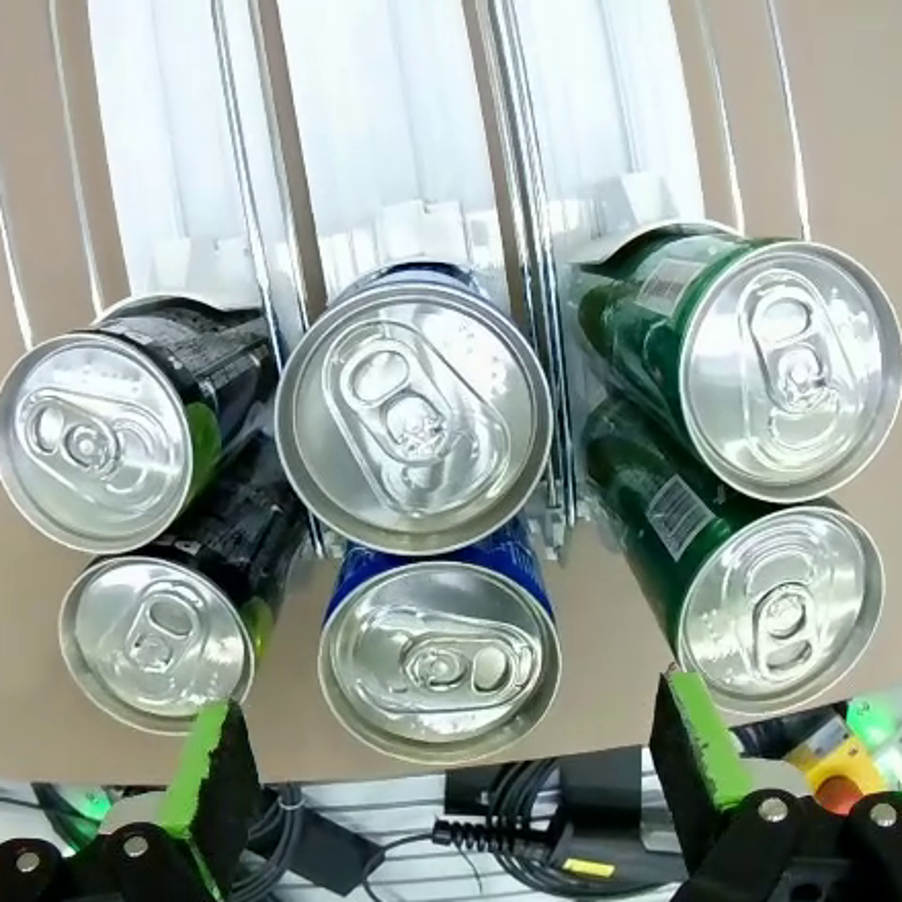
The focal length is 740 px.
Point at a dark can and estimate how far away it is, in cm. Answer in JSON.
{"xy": [165, 626], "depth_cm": 17.4}
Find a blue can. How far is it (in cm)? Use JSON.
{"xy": [439, 654], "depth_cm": 15.3}
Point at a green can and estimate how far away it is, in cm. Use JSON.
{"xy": [761, 593], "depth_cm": 14.2}
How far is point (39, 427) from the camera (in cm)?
15.8
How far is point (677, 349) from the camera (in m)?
0.13
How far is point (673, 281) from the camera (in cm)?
14.1
